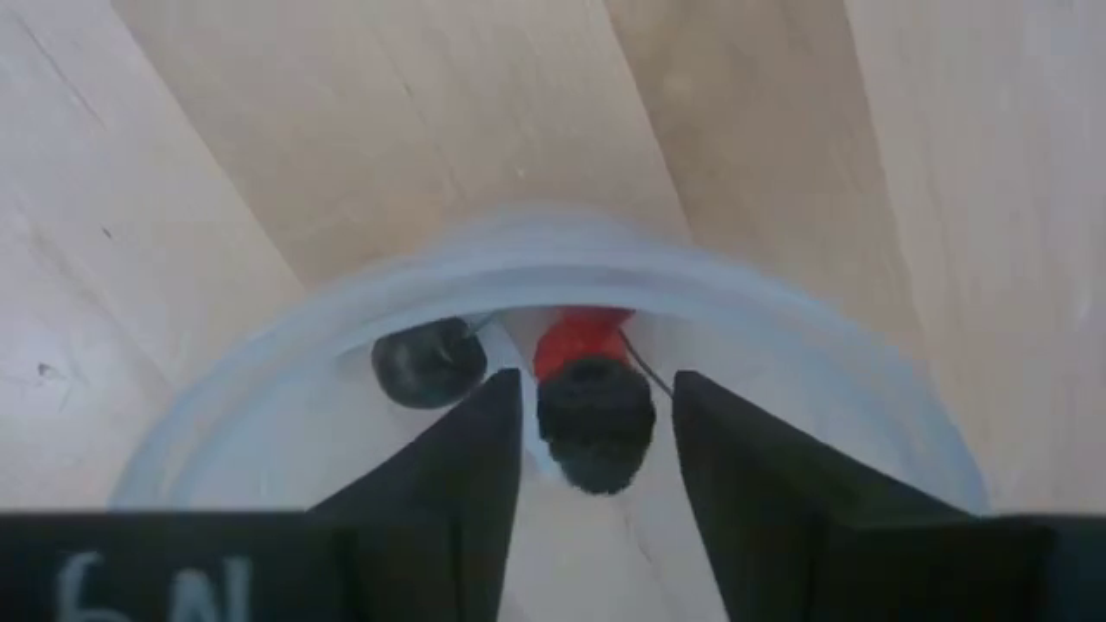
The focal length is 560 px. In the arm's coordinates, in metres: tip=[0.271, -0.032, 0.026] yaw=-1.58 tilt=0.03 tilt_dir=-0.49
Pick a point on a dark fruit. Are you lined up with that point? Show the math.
Dark fruit: at (593, 424)
Going straight down, the gripper lands at: (606, 404)
Offset right in the image ≈ -0.003 m
Offset up in the image ≈ -0.002 m
Image right, in the arm's axes = (cos(yaw), sin(yaw)) = (cos(-1.58), sin(-1.58)) = (-0.009, -1.000)
Image up, in the arm's axes = (-sin(yaw), cos(yaw)) = (1.000, -0.009)
Move = offset right × image right + offset up × image up = -0.003 × (-0.009, -1.000) + (-0.002) × (1.000, -0.009) = (-0.002, 0.003) m
Goal = tip + move = (0.271, -0.032) + (-0.002, 0.003) = (0.269, -0.029) m
Length of the move = √((-0.002)² + 0.003²) = 0.004 m
Lined up (within 0.02 m)? 0.004 < 0.02, so yes
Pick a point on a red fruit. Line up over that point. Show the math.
Red fruit: at (584, 339)
Going straight down, the gripper lands at: (606, 404)
Offset right in the image ≈ -0.003 m
Offset up in the image ≈ 0.005 m
Image right, in the arm's axes = (cos(yaw), sin(yaw)) = (cos(-1.58), sin(-1.58)) = (-0.009, -1.000)
Image up, in the arm's axes = (-sin(yaw), cos(yaw)) = (1.000, -0.009)
Move = offset right × image right + offset up × image up = -0.003 × (-0.009, -1.000) + 0.005 × (1.000, -0.009) = (0.005, 0.003) m
Goal = tip + move = (0.271, -0.032) + (0.005, 0.003) = (0.276, -0.029) m
Length of the move = √(0.005² + 0.003²) = 0.006 m
Lined up before moving (within 0.02 m)? 0.006 < 0.02, so yes
